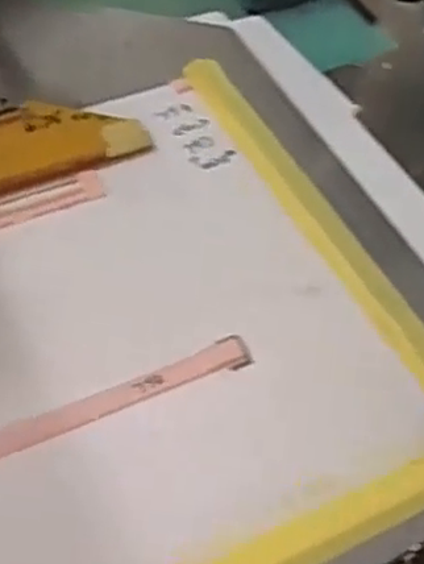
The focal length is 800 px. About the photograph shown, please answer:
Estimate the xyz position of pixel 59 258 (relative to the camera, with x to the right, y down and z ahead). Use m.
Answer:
(-0.082, -0.011, 0.441)

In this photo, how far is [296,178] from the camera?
486mm

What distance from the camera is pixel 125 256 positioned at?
1.472 feet

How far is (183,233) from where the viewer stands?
46.0 centimetres

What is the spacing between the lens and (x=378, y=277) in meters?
0.438

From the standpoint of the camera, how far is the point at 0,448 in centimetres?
37.3

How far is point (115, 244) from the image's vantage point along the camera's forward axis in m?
0.452

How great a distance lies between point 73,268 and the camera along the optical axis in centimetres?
44.0

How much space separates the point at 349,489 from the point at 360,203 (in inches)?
7.40

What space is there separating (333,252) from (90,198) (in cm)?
14.2

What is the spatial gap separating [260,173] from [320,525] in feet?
0.736

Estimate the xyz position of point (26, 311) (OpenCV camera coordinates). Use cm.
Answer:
(-9.7, 1.7, 42.5)

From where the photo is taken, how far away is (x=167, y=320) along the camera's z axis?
0.430 meters

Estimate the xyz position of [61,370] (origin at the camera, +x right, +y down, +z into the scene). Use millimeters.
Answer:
(-78, 47, 415)

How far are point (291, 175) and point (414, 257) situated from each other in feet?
0.290

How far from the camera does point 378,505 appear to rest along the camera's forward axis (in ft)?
1.160
